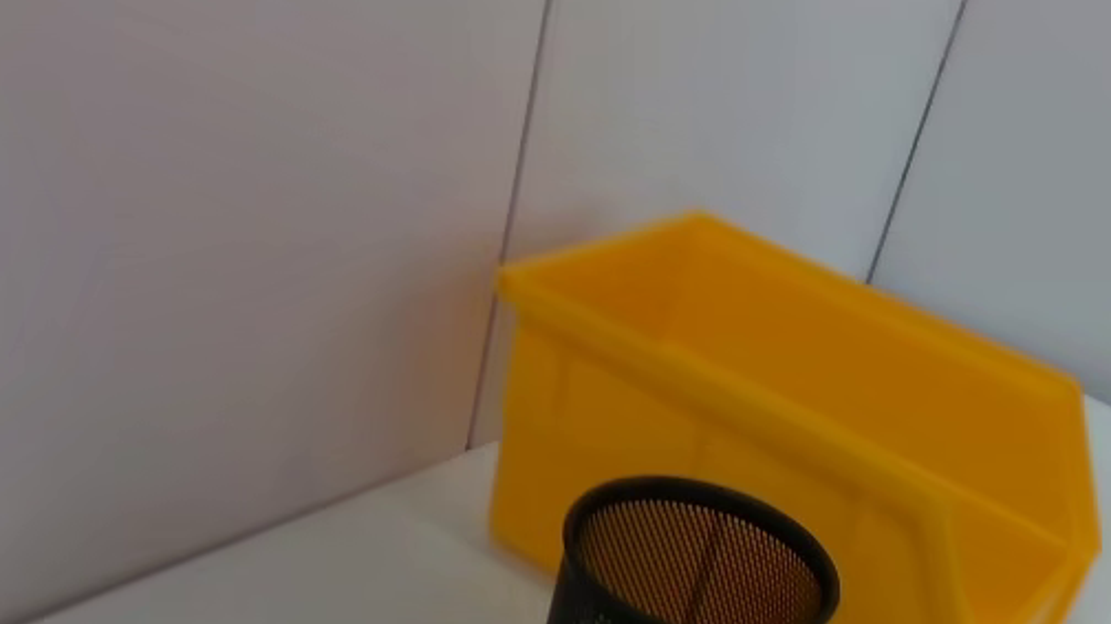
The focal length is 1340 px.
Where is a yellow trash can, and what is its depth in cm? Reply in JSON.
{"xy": [946, 589], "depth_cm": 43.1}
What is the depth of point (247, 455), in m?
0.500
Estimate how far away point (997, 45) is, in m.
0.830
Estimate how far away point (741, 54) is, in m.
0.651
